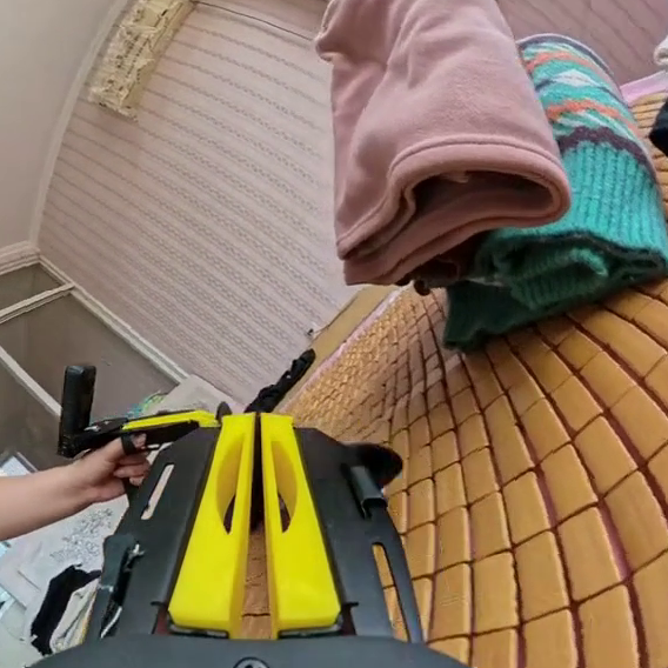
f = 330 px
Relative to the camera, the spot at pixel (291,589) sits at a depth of 0.053 meters.
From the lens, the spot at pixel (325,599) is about 0.053 meters away.
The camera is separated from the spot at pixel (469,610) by 0.112 meters.
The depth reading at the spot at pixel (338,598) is 0.054 meters.
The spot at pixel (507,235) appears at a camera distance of 0.232 meters.
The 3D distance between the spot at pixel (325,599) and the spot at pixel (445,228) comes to 0.228 meters.
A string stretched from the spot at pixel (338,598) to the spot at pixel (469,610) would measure 0.110 meters.
